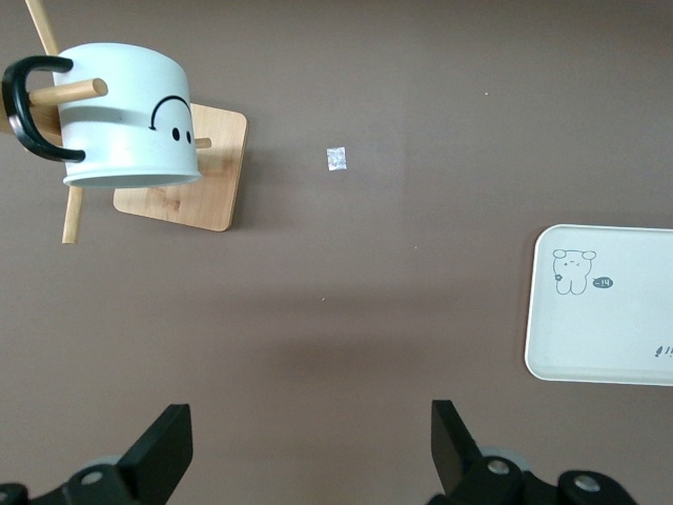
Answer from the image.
### Is less or more of the cup found on the photo's left half than on its right half?
more

### From the camera's view, which way would the cup have to be slid to move it away from the gripper, right or left?
left

